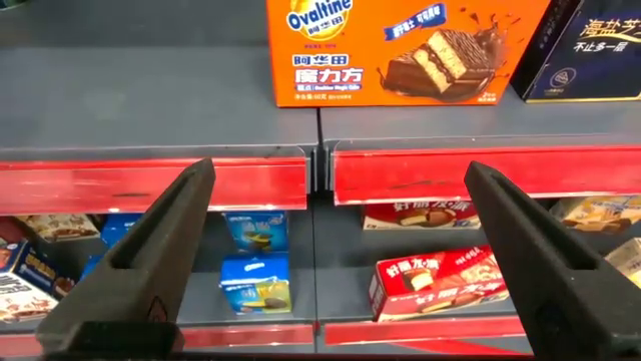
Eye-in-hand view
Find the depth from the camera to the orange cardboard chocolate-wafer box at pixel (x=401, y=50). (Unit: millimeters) Its depth is about 223mm.
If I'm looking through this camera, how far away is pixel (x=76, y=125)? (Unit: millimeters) It's roughly 248mm from the lens.
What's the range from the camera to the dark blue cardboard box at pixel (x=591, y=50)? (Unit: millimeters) 231mm.
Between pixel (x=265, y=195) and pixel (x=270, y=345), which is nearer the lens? It's pixel (x=265, y=195).
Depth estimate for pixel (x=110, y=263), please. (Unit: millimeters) 75mm or so.
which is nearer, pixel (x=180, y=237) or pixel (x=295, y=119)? Pixel (x=180, y=237) is nearer the lens.
